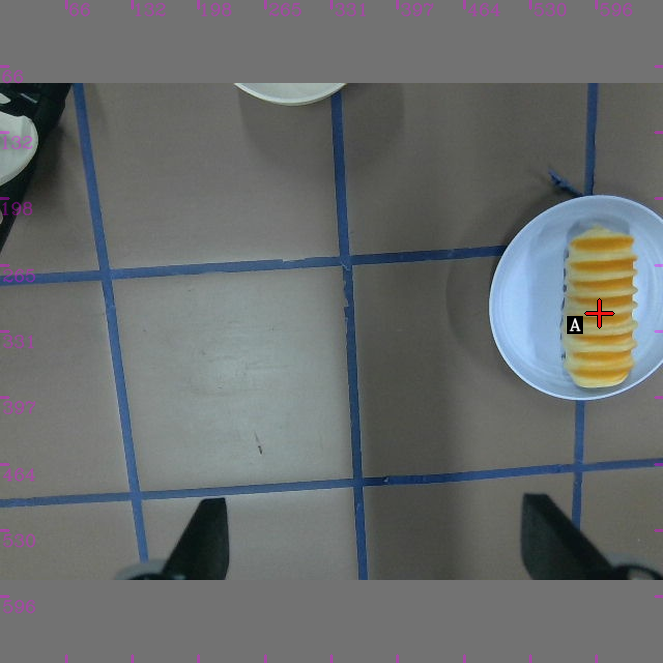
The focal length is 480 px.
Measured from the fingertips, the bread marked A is 377 millimetres away.
